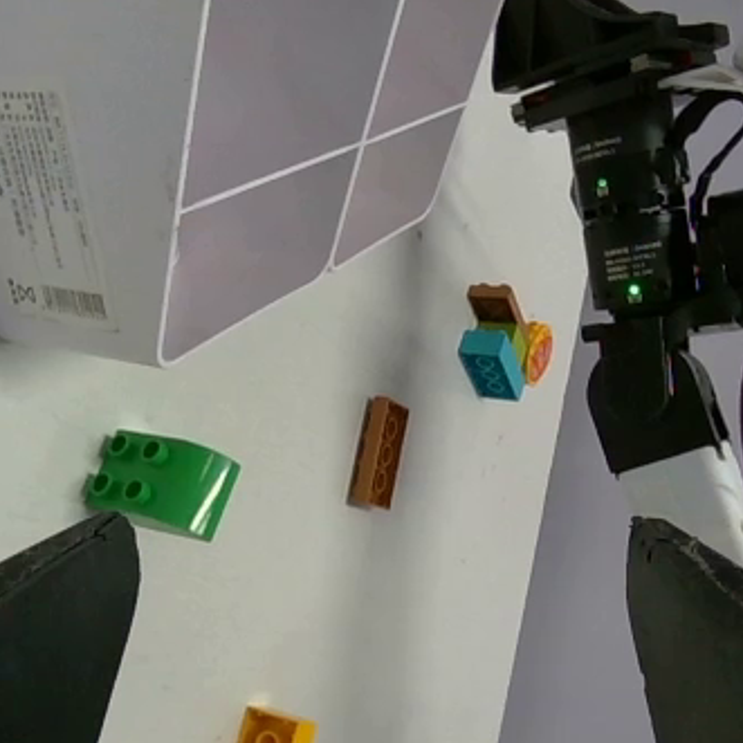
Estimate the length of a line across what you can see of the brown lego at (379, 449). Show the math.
Actual size: about 6.3 cm
Opposite edges: (368, 506), (390, 401)
Size in the image = sqrt((390 - 368)^2 + (506 - 401)^2) = 107 px
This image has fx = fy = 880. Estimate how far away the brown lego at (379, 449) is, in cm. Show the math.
Distance from the camera = focal length * actual size / size in the image = 880 * 6.3 / 107 = 51.8 cm
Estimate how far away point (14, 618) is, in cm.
10.4
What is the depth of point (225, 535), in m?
0.41
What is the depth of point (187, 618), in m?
0.39
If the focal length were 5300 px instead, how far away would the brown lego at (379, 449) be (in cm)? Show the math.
Distance from the camera = focal length * actual size / size in the image = 5300 * 6.3 / 107 = 312.1 cm
